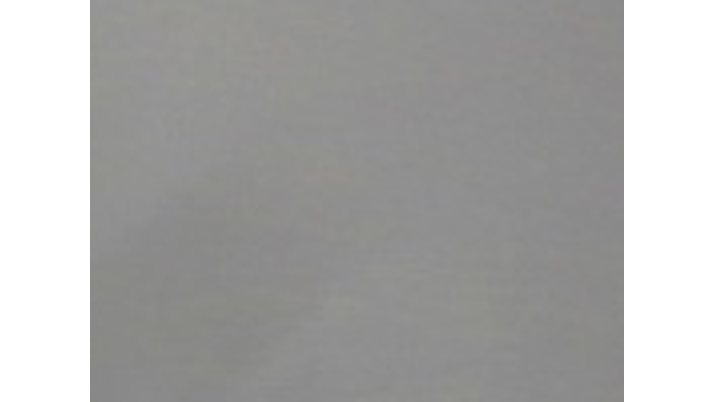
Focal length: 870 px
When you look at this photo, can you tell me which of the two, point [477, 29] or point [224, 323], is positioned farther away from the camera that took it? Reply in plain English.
It's point [477, 29].
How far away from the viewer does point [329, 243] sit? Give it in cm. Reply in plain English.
Depth: 24 cm.
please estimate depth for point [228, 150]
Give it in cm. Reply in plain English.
Point [228, 150] sits about 25 cm away.
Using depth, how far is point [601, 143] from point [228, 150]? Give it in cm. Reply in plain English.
Around 11 cm.
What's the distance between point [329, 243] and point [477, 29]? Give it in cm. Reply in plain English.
The distance is about 10 cm.
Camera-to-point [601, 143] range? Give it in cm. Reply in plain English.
Around 28 cm.
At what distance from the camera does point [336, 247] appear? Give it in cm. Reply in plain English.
That's 24 cm.
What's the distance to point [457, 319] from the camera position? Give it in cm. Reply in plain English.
24 cm or so.
